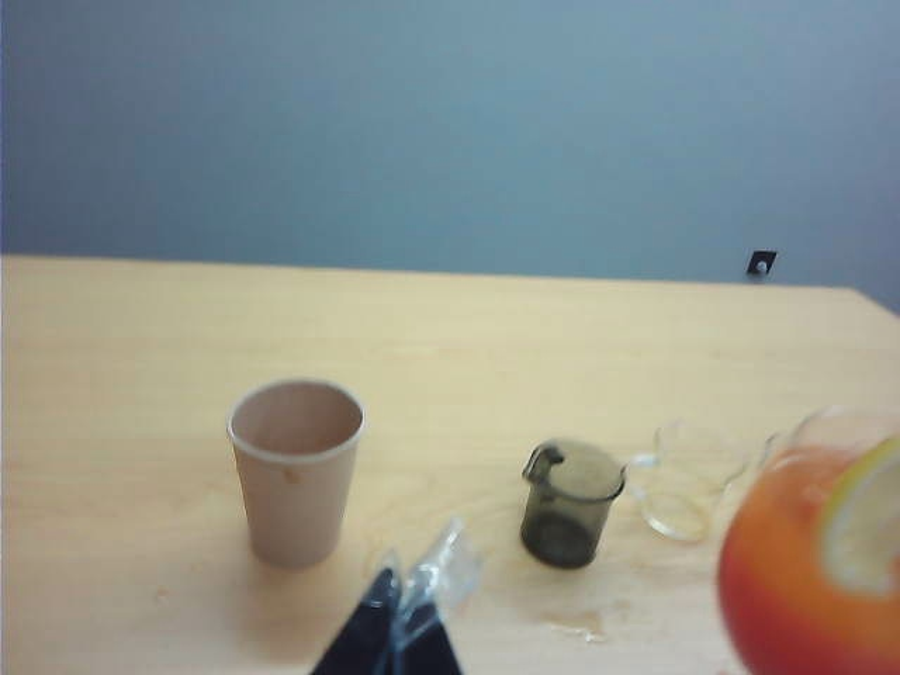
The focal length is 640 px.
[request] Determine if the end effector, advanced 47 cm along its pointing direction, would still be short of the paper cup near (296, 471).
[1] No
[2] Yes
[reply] 1
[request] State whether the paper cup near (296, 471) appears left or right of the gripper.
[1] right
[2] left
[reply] 2
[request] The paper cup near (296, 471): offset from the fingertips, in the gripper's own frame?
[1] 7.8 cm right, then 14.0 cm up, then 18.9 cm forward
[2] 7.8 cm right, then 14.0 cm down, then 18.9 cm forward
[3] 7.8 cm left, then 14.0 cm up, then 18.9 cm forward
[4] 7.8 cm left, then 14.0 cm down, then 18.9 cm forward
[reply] 4
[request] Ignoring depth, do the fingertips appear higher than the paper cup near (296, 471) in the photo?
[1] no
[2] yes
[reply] 1
